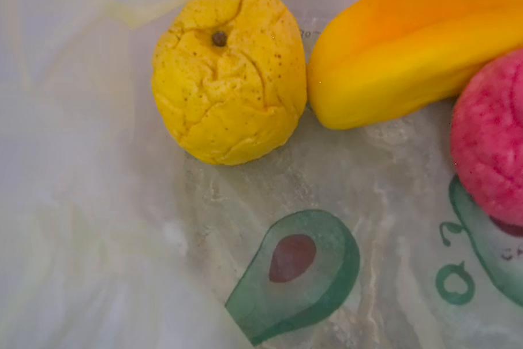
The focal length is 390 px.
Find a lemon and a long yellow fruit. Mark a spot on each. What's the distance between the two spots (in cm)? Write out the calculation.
Lemon: pixel (227, 56), depth ~ 14.6 cm
Long yellow fruit: pixel (400, 52), depth ~ 15.9 cm
Difference across the image ~ 6.9 cm
Depth difference = 15.9 - 14.6 = 1.3 cm
Straight-line distance = sqrt(difference across the image**2 + depth difference**2) = sqrt(6.9**2 + 1.3**2) = 7.0 cm
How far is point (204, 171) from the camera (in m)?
0.190
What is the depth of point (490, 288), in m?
0.158
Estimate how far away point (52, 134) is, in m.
0.206
